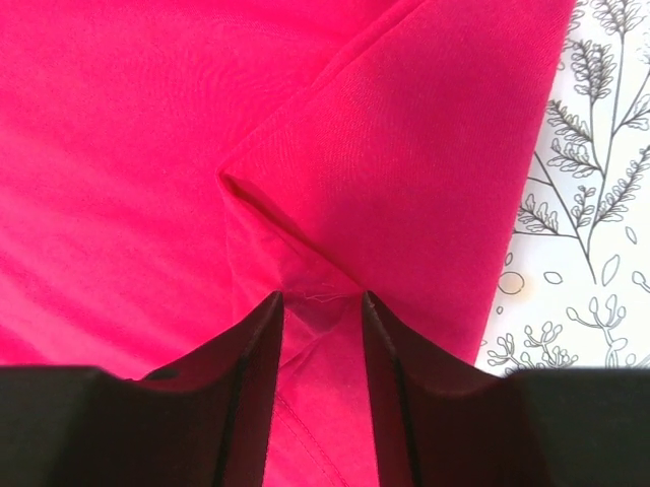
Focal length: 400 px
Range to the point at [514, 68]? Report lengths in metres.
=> 0.115 m
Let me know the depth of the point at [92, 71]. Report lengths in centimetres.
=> 15.7 cm
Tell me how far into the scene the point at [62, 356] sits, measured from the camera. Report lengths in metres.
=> 0.235 m
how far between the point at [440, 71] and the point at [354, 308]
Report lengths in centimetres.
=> 9.1 cm
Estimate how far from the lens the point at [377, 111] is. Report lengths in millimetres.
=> 130 mm
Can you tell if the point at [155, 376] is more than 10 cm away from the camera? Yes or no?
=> no
